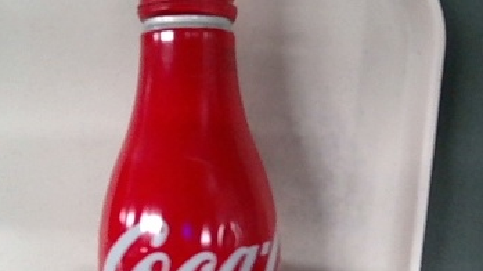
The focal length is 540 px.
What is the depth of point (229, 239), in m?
0.139
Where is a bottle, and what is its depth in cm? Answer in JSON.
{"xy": [188, 249], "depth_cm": 13.7}
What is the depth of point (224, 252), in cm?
13.9
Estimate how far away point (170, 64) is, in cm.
14.9
